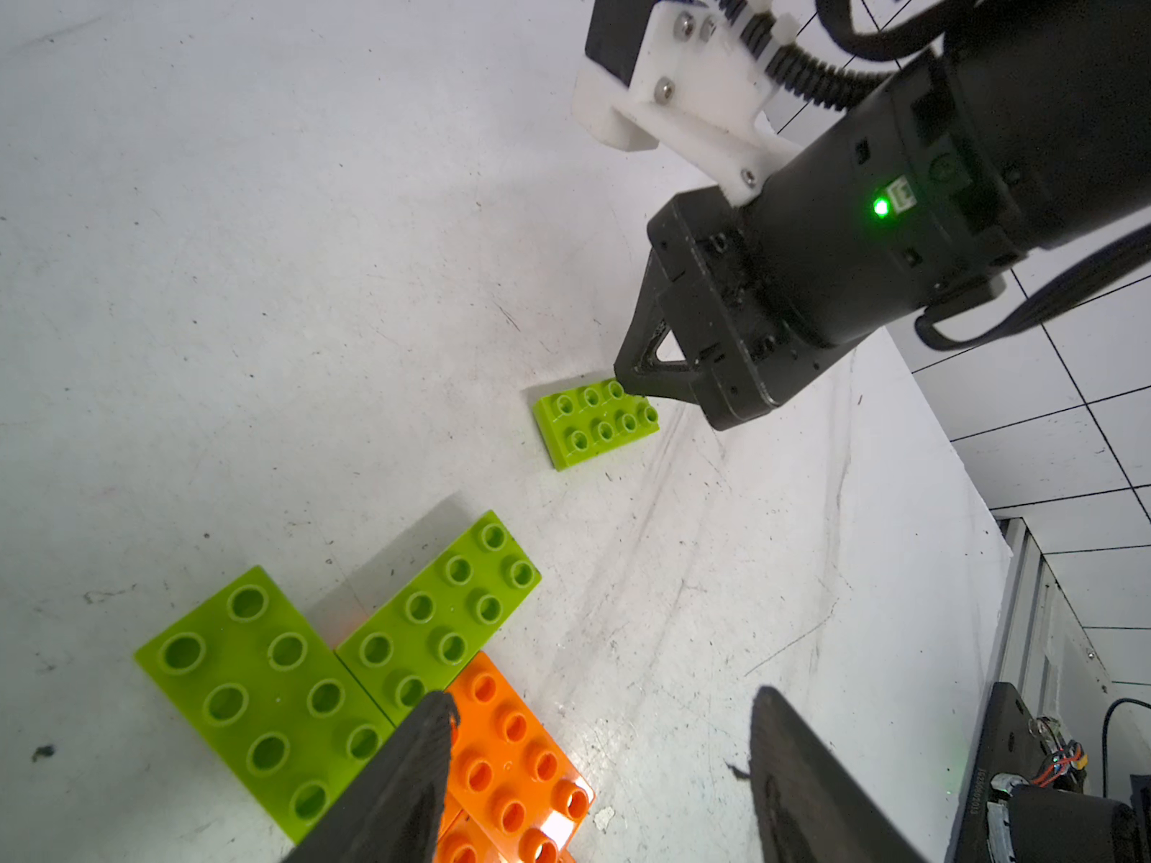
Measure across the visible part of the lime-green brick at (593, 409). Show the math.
Actual size ≈ 3.1 cm
Opposite edges: (584, 386), (610, 450)
Size in pixels = sqrt((610 - 584)^2 + (450 - 386)^2) = 69 px
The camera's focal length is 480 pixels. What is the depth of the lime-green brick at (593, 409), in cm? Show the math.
Distance from the camera = focal length * actual size / size in pixels = 480 * 3.1 / 69 = 21.6 cm
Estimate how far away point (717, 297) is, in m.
0.141
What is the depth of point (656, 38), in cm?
15.4
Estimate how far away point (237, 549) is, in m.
0.148
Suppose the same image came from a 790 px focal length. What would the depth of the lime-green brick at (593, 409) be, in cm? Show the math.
Distance from the camera = focal length * actual size / size in pixels = 790 * 3.1 / 69 = 35.5 cm
